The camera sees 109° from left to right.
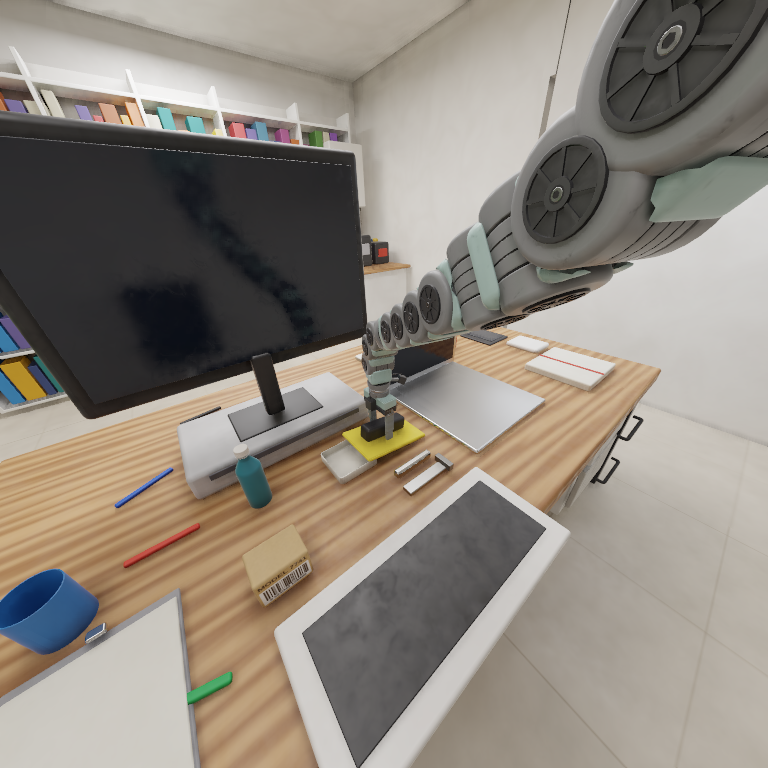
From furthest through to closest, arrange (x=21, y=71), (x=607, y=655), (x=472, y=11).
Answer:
(x=472, y=11) > (x=21, y=71) > (x=607, y=655)

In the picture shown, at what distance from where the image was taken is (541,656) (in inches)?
40.16

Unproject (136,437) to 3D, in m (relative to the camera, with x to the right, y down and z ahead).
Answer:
(-0.908, 0.196, 1.004)

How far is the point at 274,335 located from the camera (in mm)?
846

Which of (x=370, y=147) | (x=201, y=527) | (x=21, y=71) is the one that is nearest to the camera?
(x=201, y=527)

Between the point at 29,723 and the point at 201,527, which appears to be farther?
the point at 201,527

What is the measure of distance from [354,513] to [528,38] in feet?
11.516

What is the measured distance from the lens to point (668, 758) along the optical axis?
0.820m

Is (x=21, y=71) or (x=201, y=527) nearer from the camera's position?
(x=201, y=527)

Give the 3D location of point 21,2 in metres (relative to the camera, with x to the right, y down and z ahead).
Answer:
(-2.749, -2.893, 2.077)

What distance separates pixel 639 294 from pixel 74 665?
3.204 metres

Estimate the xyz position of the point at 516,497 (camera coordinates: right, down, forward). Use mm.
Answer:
(341, 292, 704)

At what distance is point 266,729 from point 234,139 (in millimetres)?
1123

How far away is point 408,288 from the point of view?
4065 millimetres

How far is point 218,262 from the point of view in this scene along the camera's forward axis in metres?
0.690

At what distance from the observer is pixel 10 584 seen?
0.594 meters

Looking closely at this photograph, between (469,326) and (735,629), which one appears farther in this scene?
(735,629)

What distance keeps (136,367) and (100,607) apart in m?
0.505

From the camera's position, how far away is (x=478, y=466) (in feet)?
2.707

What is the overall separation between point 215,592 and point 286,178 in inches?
38.55

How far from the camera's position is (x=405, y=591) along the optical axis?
0.532m

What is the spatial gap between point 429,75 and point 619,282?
2787 mm

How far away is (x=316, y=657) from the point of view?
0.455 m
